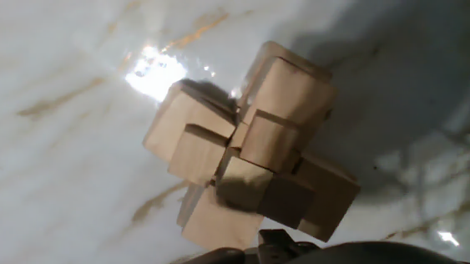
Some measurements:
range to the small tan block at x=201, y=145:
25 cm
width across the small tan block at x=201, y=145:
3 cm
